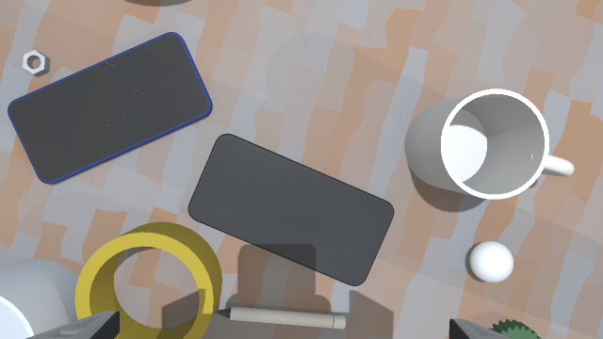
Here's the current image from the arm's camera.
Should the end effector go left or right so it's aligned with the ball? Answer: right
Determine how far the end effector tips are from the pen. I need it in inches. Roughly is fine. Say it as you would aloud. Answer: ten inches
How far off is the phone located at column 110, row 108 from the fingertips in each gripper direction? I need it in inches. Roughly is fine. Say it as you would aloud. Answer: left by five inches; up by three inches; forward by ten inches
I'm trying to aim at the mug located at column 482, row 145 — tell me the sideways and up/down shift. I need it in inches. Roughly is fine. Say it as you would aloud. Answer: right by six inches; up by two inches
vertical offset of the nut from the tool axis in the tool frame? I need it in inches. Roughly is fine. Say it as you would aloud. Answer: up by four inches
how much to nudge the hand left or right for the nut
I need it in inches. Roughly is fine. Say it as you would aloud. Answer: left by eight inches
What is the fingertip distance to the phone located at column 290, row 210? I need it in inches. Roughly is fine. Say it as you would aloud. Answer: ten inches
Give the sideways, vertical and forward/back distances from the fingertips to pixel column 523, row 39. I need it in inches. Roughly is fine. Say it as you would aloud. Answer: right by seven inches; up by five inches; forward by ten inches
